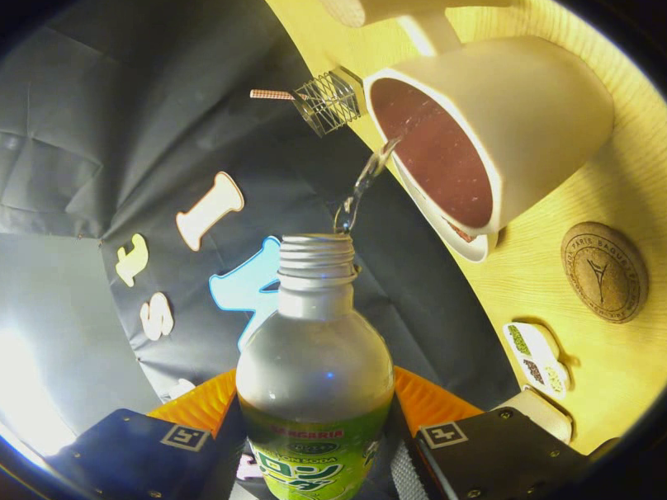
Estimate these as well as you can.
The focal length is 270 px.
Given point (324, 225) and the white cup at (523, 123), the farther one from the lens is point (324, 225).
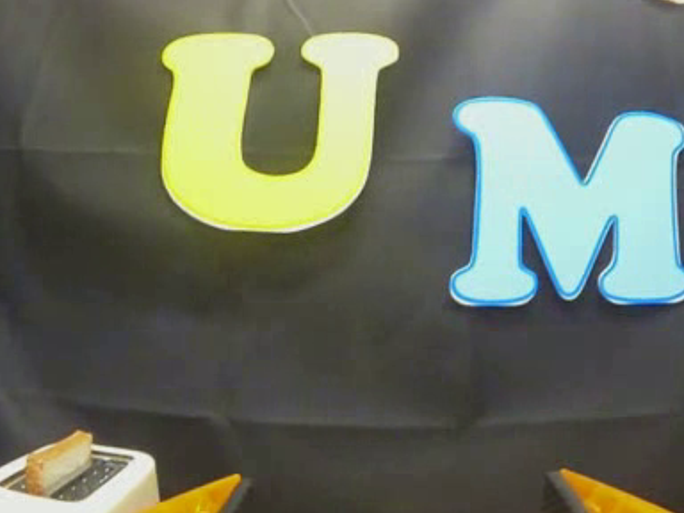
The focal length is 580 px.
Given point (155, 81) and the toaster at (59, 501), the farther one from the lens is point (155, 81).
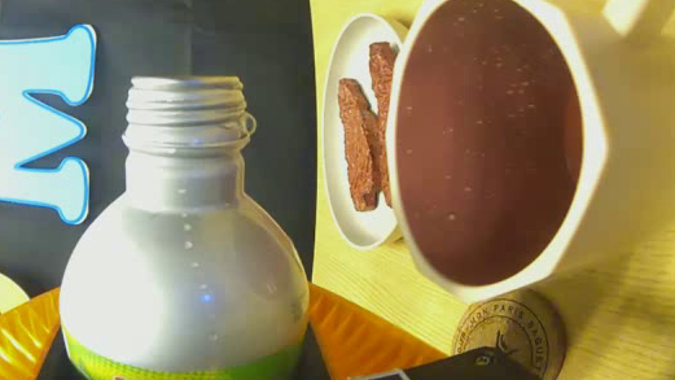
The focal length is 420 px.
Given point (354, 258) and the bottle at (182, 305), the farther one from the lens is point (354, 258).
